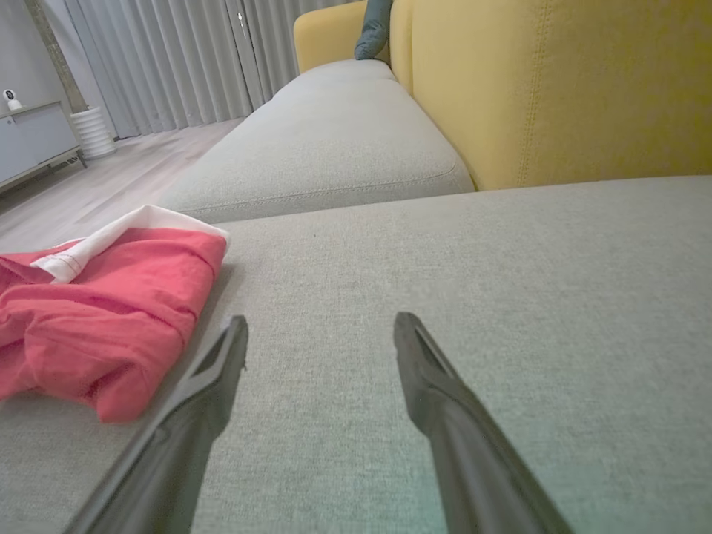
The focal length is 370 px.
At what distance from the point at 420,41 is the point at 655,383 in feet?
4.121

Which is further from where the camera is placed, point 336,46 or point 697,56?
point 336,46

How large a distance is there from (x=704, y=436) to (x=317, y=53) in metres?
2.829

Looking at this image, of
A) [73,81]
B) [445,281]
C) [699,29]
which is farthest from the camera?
[73,81]

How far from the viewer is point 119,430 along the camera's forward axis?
168mm

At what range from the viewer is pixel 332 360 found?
19.4 cm

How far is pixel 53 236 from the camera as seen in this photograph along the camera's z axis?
1527 mm

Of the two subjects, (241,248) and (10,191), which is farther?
(10,191)

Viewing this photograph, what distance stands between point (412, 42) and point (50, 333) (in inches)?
59.74

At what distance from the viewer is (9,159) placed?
2.042 meters

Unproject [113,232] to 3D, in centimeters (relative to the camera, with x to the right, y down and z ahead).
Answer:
(-17.0, -2.5, 24.1)

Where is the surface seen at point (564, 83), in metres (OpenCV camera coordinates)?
(0.234, -0.207, 0.450)

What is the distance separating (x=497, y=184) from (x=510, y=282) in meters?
0.368

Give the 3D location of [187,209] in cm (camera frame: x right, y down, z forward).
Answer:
(-28.0, -9.6, 58.8)

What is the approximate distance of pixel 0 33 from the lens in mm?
2367

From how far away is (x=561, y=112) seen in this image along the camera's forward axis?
0.465 metres

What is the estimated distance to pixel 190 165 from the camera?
2272mm

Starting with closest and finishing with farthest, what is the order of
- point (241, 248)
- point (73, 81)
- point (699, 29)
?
1. point (241, 248)
2. point (699, 29)
3. point (73, 81)

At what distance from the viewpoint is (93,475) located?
5.91 inches

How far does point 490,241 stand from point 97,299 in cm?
26.4

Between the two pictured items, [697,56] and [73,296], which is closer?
[73,296]

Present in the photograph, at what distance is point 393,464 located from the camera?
5.75 inches

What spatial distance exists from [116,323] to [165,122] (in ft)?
13.399
